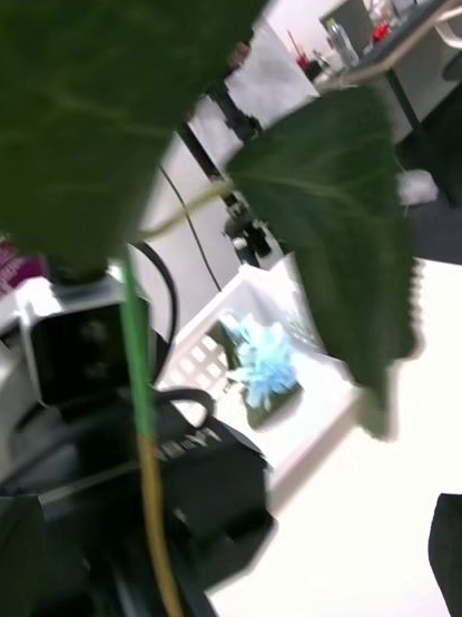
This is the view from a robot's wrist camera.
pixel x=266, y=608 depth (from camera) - 42.5 cm
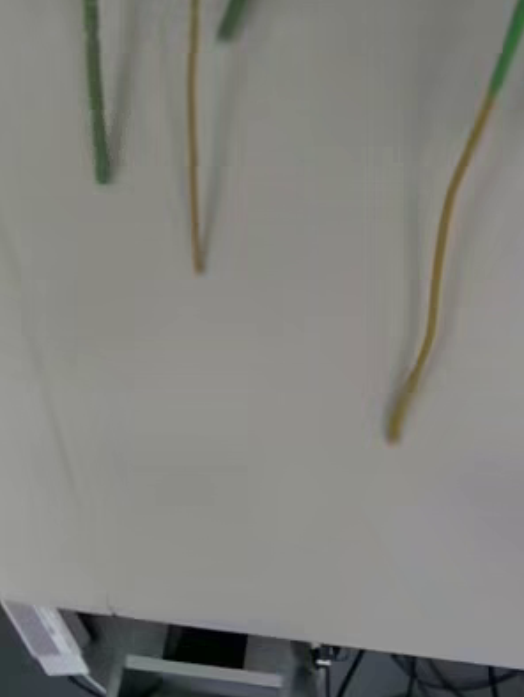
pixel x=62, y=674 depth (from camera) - 167.5 cm
